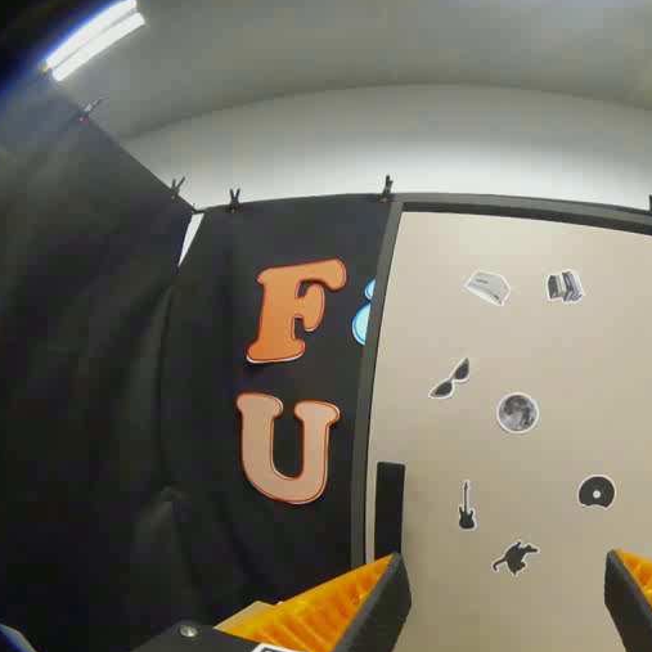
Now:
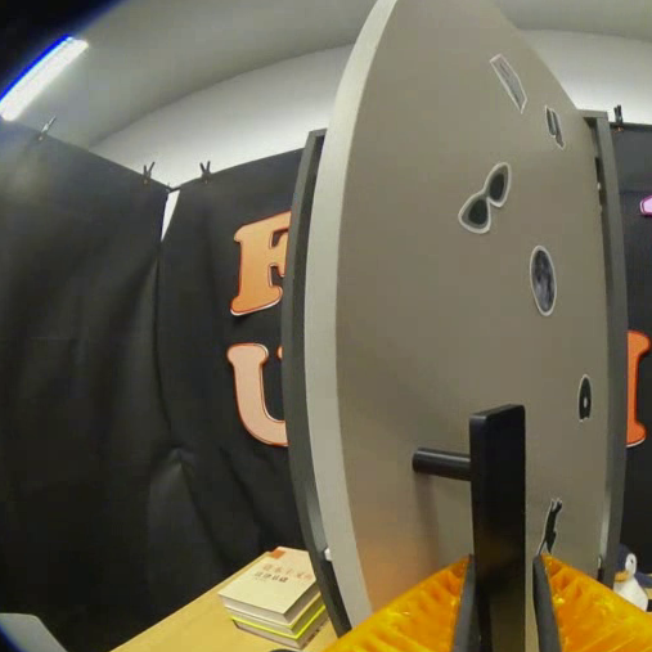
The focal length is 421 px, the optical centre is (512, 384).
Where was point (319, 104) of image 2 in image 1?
[360, 147]
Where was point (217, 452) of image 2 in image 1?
[212, 497]
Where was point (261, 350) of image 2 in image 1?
[275, 403]
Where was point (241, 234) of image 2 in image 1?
[266, 277]
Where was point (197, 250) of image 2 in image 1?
[216, 284]
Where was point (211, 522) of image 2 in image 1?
[197, 564]
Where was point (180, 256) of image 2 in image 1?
[197, 287]
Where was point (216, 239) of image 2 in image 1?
[238, 277]
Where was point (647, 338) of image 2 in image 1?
out of view
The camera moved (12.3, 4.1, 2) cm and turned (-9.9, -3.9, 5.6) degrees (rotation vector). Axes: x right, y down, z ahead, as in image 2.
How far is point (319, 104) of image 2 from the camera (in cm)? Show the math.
In image 1: (360, 147)
Lens distortion: too large to triangulate
Depth by eye ≈ 113.7 cm
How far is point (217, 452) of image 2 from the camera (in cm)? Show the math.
In image 1: (212, 497)
Lens distortion: too large to triangulate
Depth by eye ≈ 97.8 cm
